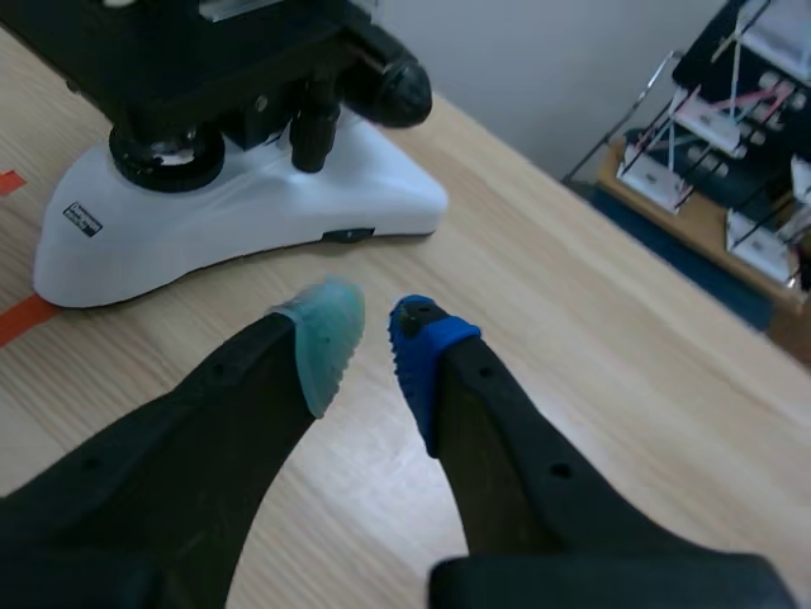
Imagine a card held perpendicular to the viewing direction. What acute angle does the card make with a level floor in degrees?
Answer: 36 degrees
